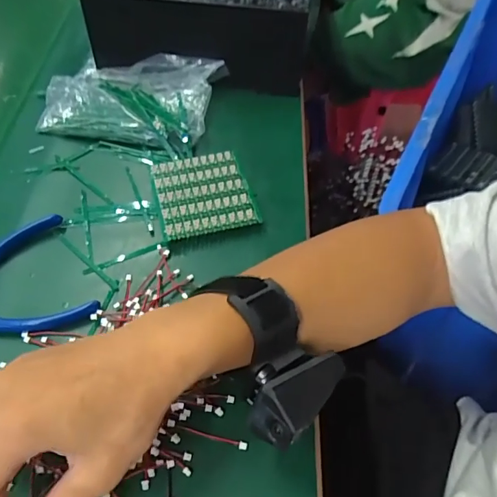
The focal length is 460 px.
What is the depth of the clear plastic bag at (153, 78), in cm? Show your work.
Edges: (46, 88), (208, 107)
Real size ≈ 16.8 cm
Size in pixels = √((208 - 46)² + (107 - 88)²) = 163 px
Distance = focal length × real size / size in pixels = 460 × 16.8 / 163 = 47.4 cm
